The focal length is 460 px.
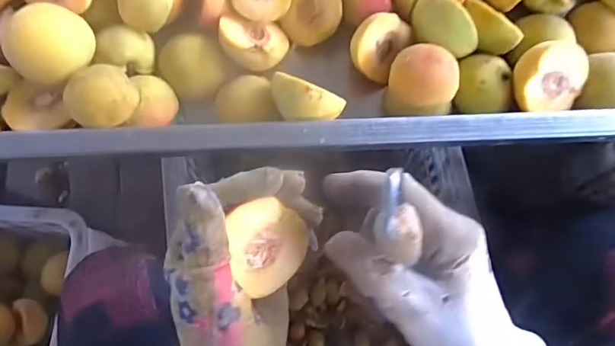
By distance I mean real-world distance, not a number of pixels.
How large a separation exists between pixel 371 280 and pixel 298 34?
277 mm

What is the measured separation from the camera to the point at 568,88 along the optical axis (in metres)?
0.407

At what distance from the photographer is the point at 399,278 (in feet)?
0.791

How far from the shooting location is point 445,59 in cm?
39.4

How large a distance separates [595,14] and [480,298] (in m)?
0.332

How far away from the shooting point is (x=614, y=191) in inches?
27.90

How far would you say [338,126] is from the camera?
0.376 meters

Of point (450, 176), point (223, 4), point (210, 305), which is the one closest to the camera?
point (210, 305)

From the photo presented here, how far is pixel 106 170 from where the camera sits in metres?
0.854

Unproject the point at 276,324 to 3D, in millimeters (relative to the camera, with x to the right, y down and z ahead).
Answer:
(-19, 94, 286)

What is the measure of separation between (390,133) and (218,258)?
19.1cm

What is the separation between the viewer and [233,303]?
0.242 metres

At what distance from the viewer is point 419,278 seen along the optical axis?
0.243 meters

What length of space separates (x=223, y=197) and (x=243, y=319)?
0.067m

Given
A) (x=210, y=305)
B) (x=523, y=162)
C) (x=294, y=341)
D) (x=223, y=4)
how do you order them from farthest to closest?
(x=523, y=162)
(x=294, y=341)
(x=223, y=4)
(x=210, y=305)

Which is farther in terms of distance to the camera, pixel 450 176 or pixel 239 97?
pixel 450 176

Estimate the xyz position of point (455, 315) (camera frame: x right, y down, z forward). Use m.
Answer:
(0.077, 0.074, 0.241)

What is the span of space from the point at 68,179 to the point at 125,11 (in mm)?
538

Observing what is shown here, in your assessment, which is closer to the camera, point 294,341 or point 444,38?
point 444,38

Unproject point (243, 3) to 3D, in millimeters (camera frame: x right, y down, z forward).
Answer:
(-57, -152, 415)

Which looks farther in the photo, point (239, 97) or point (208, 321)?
point (239, 97)

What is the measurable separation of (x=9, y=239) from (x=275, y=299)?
51.1 centimetres

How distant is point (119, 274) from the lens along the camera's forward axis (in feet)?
1.206
